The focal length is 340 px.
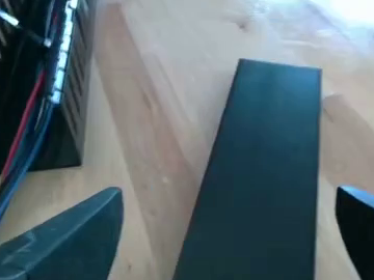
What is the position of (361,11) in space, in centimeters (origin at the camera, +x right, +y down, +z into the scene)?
(14.4, -10.6, 26.9)

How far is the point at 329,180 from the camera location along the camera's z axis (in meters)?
0.157

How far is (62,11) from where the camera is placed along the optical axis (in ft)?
0.598

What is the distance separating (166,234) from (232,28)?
0.556ft

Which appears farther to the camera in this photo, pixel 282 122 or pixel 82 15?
pixel 82 15

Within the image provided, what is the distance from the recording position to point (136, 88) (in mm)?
205

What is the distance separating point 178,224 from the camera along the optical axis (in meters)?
0.144

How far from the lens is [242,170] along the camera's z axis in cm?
15.1

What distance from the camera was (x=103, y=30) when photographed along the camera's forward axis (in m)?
0.250

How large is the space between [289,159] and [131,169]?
0.075 metres

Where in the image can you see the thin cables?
(34, 93)

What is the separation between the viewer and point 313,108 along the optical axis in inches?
6.92

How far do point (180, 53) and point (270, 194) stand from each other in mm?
126

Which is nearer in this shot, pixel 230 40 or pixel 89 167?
pixel 89 167

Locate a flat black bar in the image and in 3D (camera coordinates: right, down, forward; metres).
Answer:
(268, 145), at (0.039, 0.003, 0.160)

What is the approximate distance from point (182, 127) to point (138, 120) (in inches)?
0.97

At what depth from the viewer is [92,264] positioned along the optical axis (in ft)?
0.272

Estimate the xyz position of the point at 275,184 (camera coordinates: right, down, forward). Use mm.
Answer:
(39, 19, 145)

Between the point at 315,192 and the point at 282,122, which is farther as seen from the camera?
the point at 282,122
